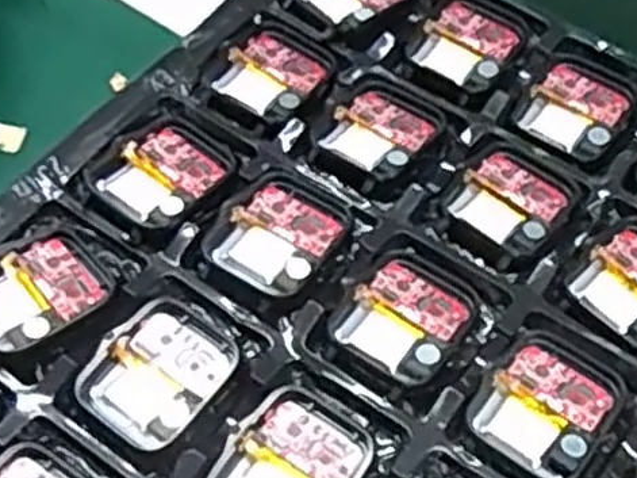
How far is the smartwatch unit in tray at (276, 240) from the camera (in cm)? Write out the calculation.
Edges: (230, 212), (320, 268)
Actual span ≈ 3.4 cm
Span in pixels = √((320 − 230)² + (268 − 212)²) = 106 px
Focal length ≈ 930 px
Distance from the camera = focal length × actual span / span in pixels = 930 × 3.4 / 106 = 29.8 cm
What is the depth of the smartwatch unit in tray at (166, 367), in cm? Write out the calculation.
Edges: (205, 319), (110, 431)
Actual span ≈ 4.4 cm
Span in pixels = √((205 − 110)² + (431 − 319)²) = 147 px
Distance from the camera = focal length × actual span / span in pixels = 930 × 4.4 / 147 = 27.8 cm
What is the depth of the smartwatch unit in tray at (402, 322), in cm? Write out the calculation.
Edges: (352, 289), (451, 354)
Actual span ≈ 3.7 cm
Span in pixels = √((451 − 352)² + (354 − 289)²) = 118 px
Distance from the camera = focal length × actual span / span in pixels = 930 × 3.7 / 118 = 29.2 cm
